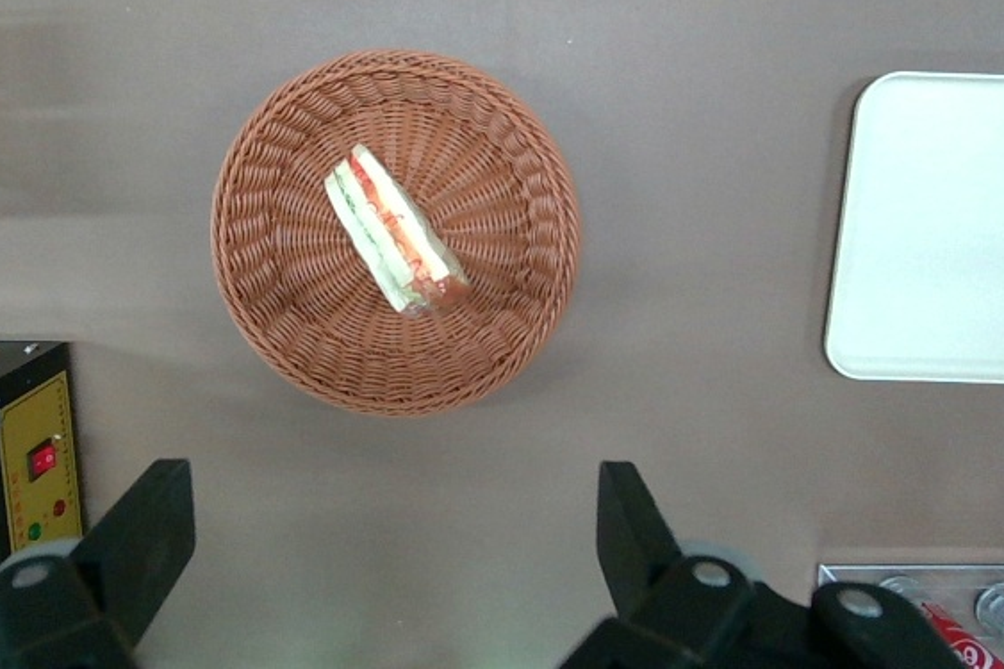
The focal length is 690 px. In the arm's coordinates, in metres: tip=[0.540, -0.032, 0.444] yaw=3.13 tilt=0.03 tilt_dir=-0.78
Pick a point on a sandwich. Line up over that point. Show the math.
Sandwich: pixel (395, 234)
Where the gripper would land: (444, 258)
Gap right in the image ≈ -0.035 m
Gap up in the image ≈ 0.016 m
Image right, in the arm's axes = (cos(yaw), sin(yaw)) = (cos(3.13), sin(3.13)) = (-1.000, 0.012)
Image up, in the arm's axes = (-sin(yaw), cos(yaw)) = (-0.012, -1.000)
Move = gap right × image right + gap up × image up = -0.035 × (-1.000, 0.012) + 0.016 × (-0.012, -1.000) = (0.035, -0.016) m
Goal = tip + move = (0.540, -0.032) + (0.035, -0.016) = (0.575, -0.048) m
Distance to move = √(0.035² + (-0.016)²) = 0.038 m
Already lined up (within 0.02 m)? 0.038 ≥ 0.02, so no
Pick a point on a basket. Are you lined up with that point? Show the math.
Basket: pixel (284, 304)
Where the gripper would land: (444, 258)
Gap right in the image ≈ -0.140 m
Gap up in the image ≈ -0.054 m
Image right, in the arm's axes = (cos(yaw), sin(yaw)) = (cos(3.13), sin(3.13)) = (-1.000, 0.012)
Image up, in the arm's axes = (-sin(yaw), cos(yaw)) = (-0.012, -1.000)
Move = gap right × image right + gap up × image up = -0.140 × (-1.000, 0.012) + (-0.054) × (-0.012, -1.000) = (0.141, 0.052) m
Goal = tip + move = (0.540, -0.032) + (0.141, 0.052) = (0.681, 0.020) m
Distance to move = √(0.141² + 0.052²) = 0.150 m
Lined up (within 0.02 m)? 0.150 ≥ 0.02, so no
